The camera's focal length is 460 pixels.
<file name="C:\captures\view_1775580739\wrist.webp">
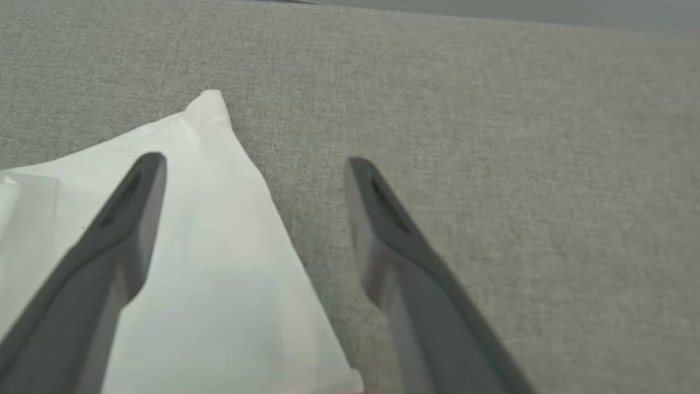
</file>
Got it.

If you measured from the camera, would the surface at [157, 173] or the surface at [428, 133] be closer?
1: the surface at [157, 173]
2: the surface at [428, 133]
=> 1
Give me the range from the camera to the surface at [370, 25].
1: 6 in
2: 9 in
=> 2
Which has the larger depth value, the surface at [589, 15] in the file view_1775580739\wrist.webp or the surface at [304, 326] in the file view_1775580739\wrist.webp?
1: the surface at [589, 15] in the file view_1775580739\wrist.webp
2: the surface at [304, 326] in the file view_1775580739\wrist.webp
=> 1
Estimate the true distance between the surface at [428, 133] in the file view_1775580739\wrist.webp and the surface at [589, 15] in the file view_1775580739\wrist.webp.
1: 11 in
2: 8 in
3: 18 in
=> 3
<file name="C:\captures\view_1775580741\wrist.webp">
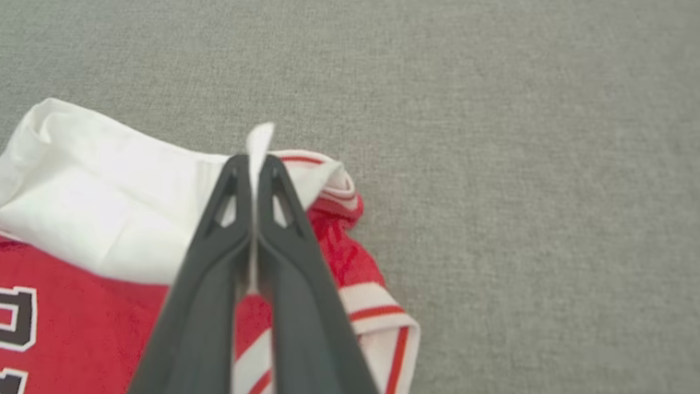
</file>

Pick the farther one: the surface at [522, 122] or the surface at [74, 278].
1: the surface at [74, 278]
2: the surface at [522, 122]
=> 2
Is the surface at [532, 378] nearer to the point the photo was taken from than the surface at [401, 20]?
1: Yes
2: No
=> 1
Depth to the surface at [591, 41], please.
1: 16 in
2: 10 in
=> 2
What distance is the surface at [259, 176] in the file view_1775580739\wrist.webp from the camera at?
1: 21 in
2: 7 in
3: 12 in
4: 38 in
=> 2
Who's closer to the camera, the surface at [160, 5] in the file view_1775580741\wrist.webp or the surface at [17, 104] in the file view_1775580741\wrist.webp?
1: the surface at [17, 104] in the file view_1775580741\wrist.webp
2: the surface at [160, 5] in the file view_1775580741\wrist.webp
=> 1
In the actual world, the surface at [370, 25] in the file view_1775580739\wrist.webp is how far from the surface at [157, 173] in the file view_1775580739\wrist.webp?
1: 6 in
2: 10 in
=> 1
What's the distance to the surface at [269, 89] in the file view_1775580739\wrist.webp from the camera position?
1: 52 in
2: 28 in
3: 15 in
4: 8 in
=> 4
